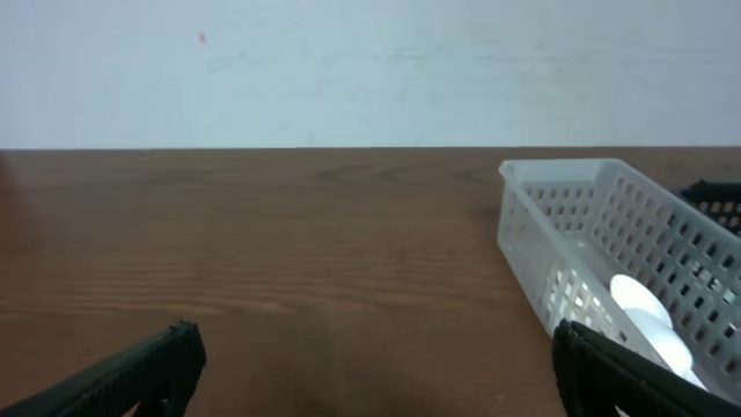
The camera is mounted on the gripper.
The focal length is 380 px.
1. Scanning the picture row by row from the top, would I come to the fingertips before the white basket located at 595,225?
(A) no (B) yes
A
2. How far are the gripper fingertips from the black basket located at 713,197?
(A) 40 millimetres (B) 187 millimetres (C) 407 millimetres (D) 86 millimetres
C
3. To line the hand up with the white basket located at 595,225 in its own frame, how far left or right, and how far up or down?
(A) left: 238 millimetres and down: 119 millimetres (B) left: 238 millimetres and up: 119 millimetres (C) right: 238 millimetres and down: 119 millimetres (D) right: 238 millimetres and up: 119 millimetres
C
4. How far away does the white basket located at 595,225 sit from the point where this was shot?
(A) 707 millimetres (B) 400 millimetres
B
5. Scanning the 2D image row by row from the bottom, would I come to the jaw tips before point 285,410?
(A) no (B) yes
A
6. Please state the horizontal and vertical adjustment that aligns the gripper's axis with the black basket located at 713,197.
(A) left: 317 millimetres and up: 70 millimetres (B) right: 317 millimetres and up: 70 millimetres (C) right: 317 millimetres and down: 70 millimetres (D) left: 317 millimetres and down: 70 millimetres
C
